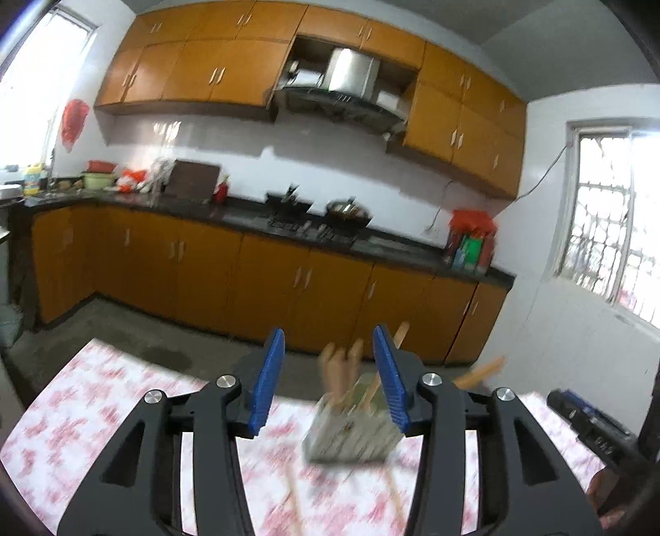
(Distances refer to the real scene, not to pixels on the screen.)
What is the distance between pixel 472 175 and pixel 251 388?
6.589 ft

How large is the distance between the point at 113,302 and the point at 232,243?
1130 millimetres

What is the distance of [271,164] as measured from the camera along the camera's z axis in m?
1.768

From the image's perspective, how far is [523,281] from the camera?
4.948 ft

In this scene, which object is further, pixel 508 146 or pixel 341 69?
pixel 508 146

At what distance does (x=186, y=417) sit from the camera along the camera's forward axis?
0.212ft

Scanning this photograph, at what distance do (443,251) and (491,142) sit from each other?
1.039 metres

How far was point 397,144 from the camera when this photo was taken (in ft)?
5.239

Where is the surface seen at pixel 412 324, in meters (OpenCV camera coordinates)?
(0.553, 0.374, 1.606)

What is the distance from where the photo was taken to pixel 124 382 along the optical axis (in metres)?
0.300

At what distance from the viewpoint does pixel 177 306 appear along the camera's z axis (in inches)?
55.09

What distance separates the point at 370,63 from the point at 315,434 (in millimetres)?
1975

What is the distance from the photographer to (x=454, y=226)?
1933 millimetres

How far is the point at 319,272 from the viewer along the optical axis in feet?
4.720

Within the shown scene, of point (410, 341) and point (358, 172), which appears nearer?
point (410, 341)

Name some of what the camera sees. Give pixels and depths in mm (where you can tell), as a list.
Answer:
- floral-clothed desk [103,392]
- perforated utensil holder [351,433]: 279 mm

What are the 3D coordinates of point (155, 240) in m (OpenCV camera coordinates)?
(-1.040, -0.167, 1.263)

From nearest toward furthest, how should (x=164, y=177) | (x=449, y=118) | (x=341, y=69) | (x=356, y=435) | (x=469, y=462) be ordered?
(x=356, y=435), (x=469, y=462), (x=341, y=69), (x=449, y=118), (x=164, y=177)
